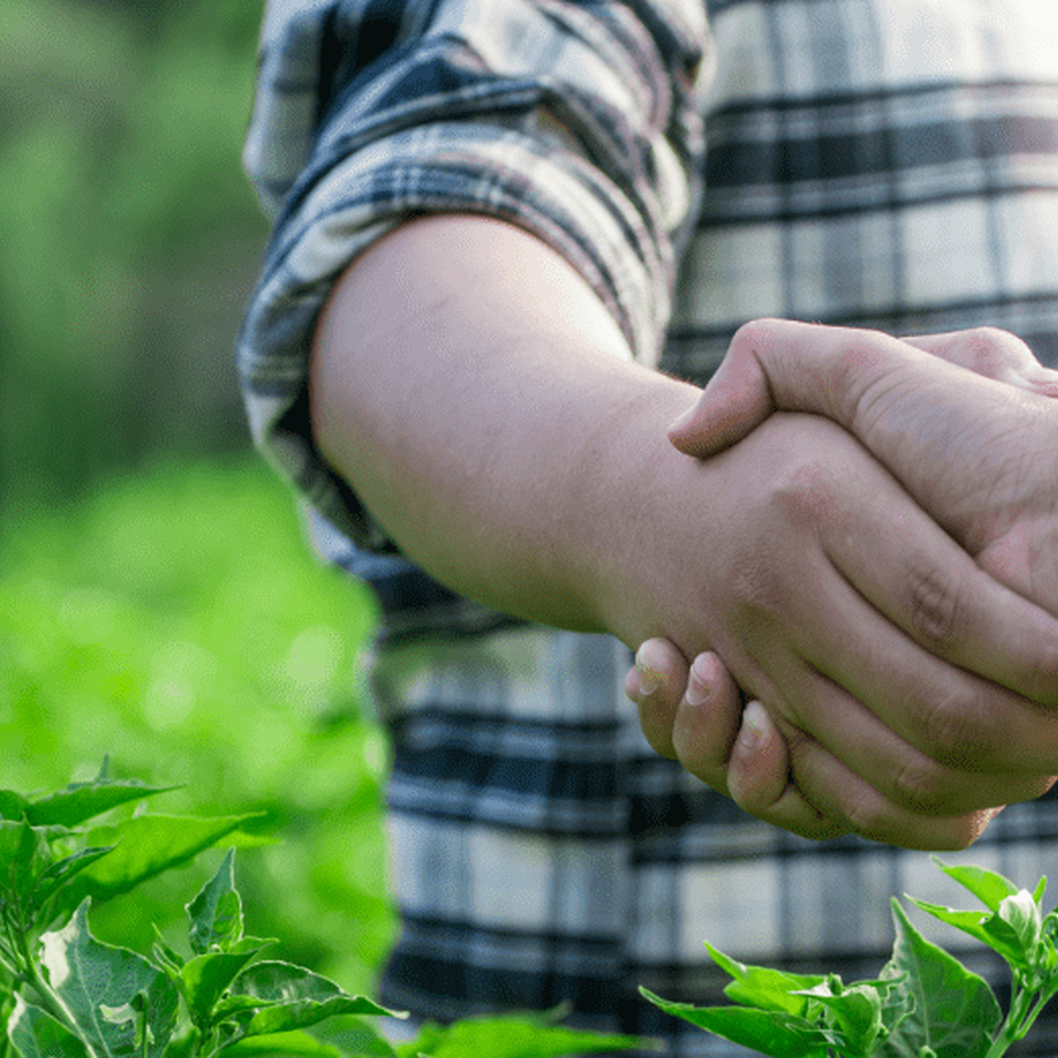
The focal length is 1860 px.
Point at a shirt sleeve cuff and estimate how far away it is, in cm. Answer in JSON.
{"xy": [392, 202], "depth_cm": 50.6}
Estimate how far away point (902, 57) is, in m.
0.641
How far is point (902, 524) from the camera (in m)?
0.441
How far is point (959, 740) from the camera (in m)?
0.442
